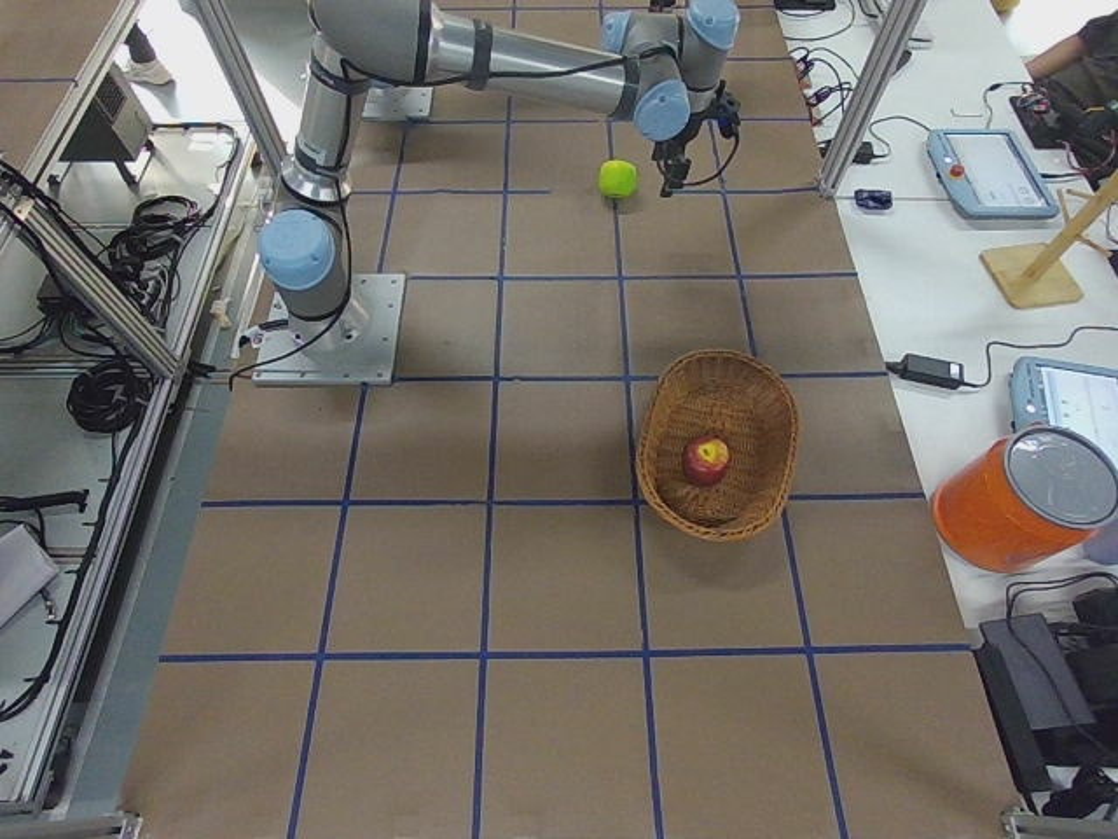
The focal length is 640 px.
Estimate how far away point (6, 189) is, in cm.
137.5
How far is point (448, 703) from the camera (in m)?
0.914
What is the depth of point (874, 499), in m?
1.060
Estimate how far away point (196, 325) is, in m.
2.115
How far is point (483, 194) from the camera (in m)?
1.420
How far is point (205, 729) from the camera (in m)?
0.898
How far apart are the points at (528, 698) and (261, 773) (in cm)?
37.1
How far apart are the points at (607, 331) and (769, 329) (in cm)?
31.2
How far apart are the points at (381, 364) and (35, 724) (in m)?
1.252
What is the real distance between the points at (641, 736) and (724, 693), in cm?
13.3
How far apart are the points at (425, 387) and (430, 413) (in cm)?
5.9
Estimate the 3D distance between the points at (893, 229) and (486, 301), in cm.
94.4
